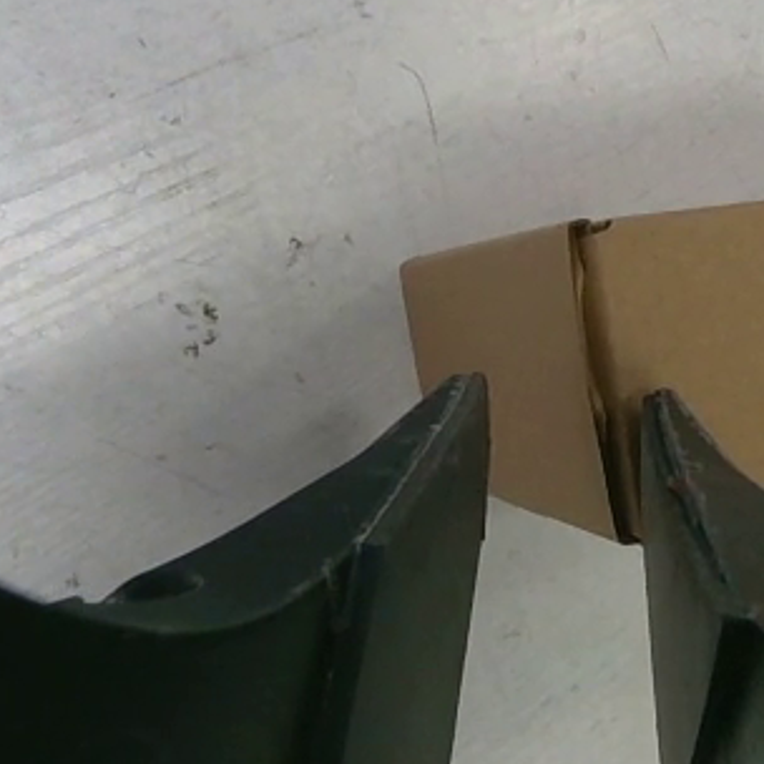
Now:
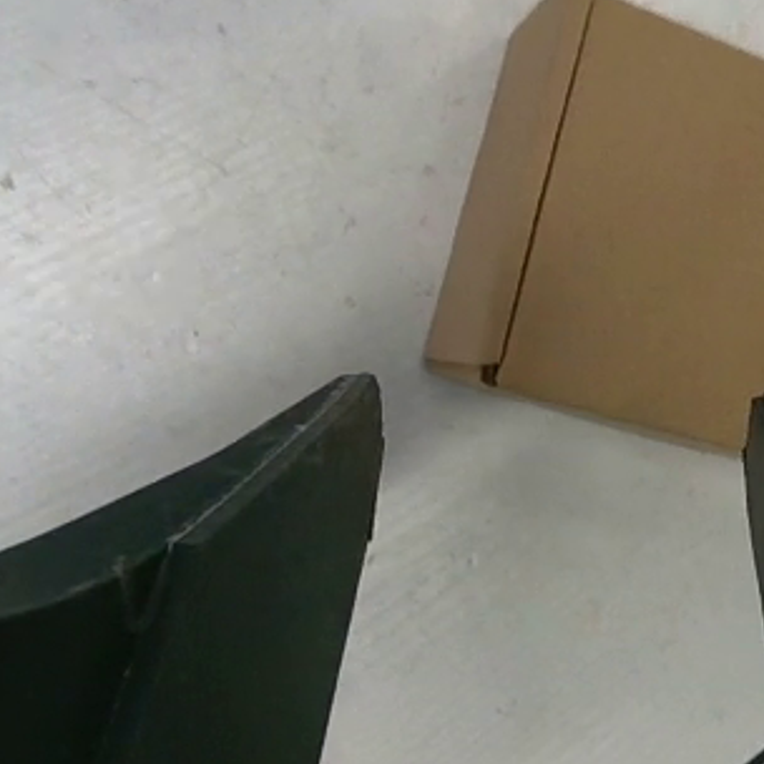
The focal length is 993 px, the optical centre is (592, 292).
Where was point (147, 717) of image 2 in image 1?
on the gripper
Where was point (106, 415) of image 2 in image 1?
out of view
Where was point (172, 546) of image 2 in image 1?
on the gripper
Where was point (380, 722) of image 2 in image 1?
out of view
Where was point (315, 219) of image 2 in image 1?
hidden
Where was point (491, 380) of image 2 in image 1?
moved
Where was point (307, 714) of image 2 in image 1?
on the gripper
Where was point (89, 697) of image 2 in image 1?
on the gripper
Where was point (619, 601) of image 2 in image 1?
out of view
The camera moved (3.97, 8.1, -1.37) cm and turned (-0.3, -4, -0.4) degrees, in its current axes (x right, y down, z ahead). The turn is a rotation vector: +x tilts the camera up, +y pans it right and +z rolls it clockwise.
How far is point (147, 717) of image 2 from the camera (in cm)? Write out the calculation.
Match in image 1: it moves with the camera, so can't triangulate
Estimated depth ~ 7.5 cm
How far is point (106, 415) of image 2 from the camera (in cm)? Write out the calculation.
Match in image 1: out of view, so can't triangulate
Estimated depth ~ 22.6 cm
